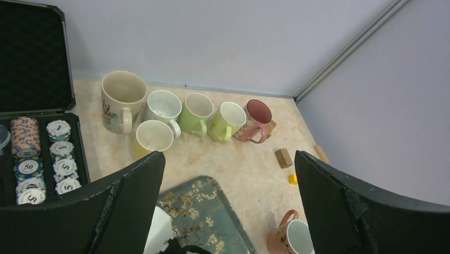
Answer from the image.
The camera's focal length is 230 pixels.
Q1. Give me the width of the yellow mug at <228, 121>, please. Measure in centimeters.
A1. 7.5 cm

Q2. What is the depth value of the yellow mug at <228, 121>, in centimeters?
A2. 65.7 cm

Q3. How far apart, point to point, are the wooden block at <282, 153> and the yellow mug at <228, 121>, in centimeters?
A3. 23.4 cm

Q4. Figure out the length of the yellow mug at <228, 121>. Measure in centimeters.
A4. 12.4 cm

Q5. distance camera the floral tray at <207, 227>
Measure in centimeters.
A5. 54.0 cm

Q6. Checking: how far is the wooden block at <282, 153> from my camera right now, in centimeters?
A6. 76.7 cm

